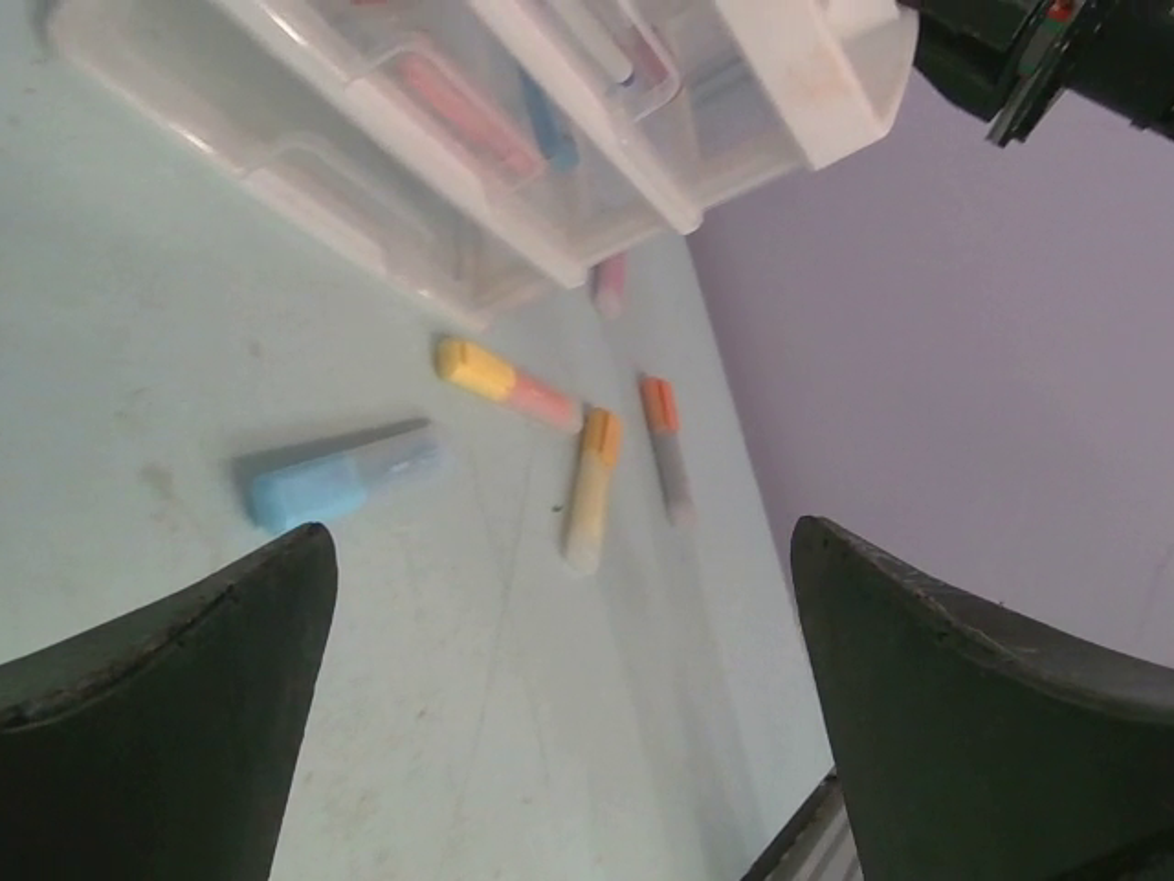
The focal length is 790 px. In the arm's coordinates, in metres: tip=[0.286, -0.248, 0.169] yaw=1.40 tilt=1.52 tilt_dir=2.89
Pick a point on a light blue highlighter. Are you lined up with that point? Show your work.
Light blue highlighter: pixel (320, 487)
Where the gripper would land, going straight down: (103, 686)
Offset right in the image ~ 0.045 m
Offset up in the image ~ 0.082 m
Image right, in the arm's axes = (cos(yaw), sin(yaw)) = (cos(1.40), sin(1.40)) = (0.170, 0.985)
Image up, in the arm's axes = (-sin(yaw), cos(yaw)) = (-0.985, 0.170)
Move = offset right * image right + offset up * image up = 0.045 * (0.170, 0.985) + 0.082 * (-0.985, 0.170) = (-0.073, 0.058) m
Goal = tip + move = (0.286, -0.248) + (-0.073, 0.058) = (0.213, -0.190) m
Distance to move = sqrt((-0.073)**2 + 0.058**2) = 0.093 m
Lined up (within 0.02 m)? 0.093 >= 0.02, so no
